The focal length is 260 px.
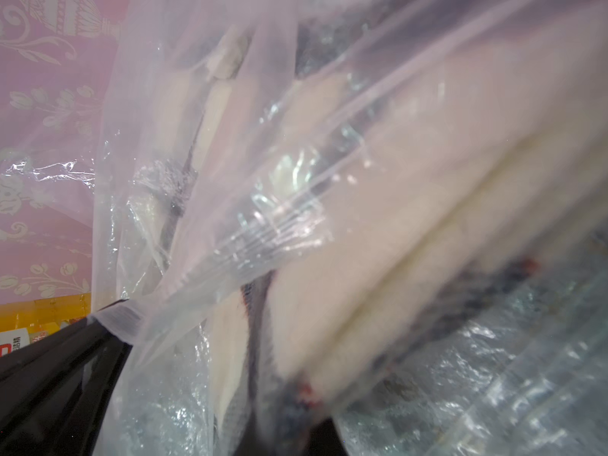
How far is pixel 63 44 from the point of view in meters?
0.376

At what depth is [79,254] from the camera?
439 mm

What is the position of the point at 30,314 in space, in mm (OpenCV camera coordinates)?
(-346, 102, 299)

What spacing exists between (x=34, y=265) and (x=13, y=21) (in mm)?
341

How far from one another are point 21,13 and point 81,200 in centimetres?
25.9

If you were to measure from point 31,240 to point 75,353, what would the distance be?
0.445 metres

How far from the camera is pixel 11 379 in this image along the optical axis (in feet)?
0.289

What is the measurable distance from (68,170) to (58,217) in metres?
0.077

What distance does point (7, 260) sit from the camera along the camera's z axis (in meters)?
0.367

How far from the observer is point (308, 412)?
0.068 metres

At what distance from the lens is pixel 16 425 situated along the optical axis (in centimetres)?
8.6

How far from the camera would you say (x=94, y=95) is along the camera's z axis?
0.420 meters

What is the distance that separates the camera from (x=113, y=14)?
41.9 cm

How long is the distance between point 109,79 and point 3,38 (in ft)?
0.420

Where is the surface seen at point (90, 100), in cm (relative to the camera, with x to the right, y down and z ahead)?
(-37.4, -20.9, 41.6)

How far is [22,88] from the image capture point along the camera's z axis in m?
0.350

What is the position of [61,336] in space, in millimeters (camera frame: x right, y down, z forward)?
(-106, 44, 104)

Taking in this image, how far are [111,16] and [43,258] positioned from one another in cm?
40.5
